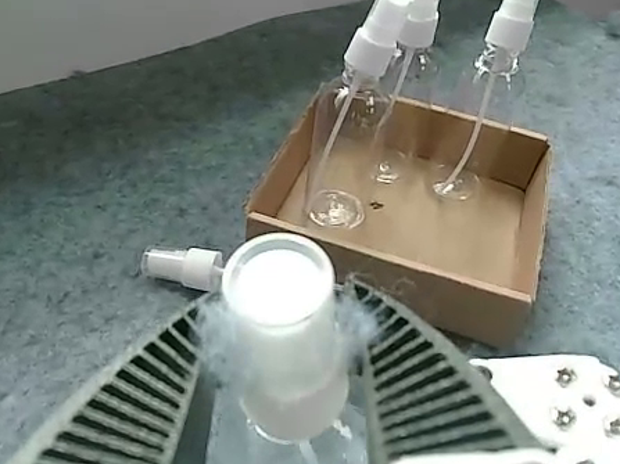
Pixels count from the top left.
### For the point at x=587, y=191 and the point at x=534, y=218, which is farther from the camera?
point at x=587, y=191

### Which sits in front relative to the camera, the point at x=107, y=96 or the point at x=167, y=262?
point at x=167, y=262

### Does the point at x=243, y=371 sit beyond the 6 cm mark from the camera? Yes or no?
yes

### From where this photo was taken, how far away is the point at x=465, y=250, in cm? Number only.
38.4

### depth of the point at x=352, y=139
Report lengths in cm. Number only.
35.5

